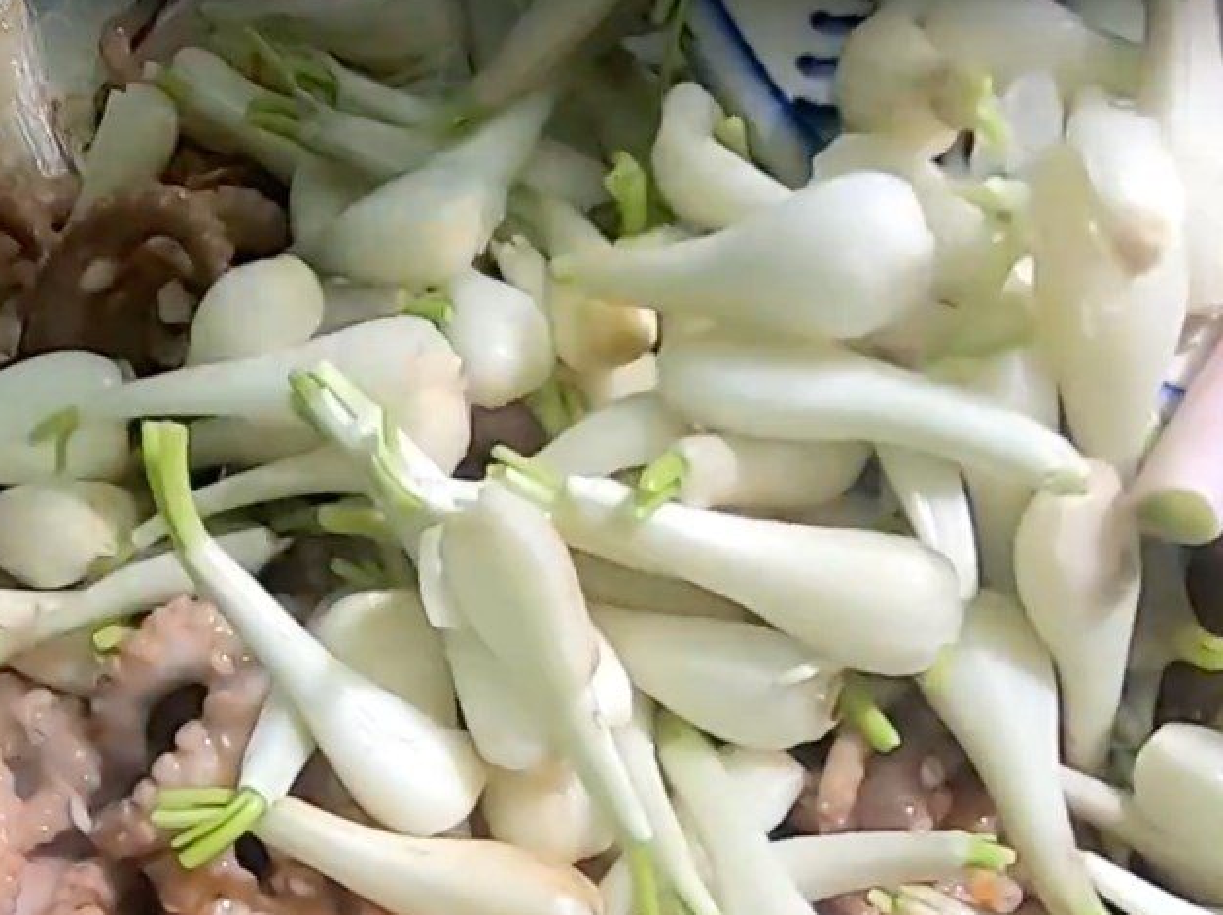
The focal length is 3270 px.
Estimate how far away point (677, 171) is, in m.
0.472
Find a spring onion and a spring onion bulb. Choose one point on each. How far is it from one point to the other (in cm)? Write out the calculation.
Spring onion: pixel (856, 408), depth ≈ 45.3 cm
Spring onion bulb: pixel (541, 642), depth ≈ 44.4 cm
Offset in the image plane ≈ 5.5 cm
Depth offset = 45.3 − 44.4 = 0.9 cm
Distance = √(offset in the image plane² + depth offset²) = √(5.5² + 0.9²) = 5.6 cm
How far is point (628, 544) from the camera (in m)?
0.453
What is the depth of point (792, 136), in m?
0.483
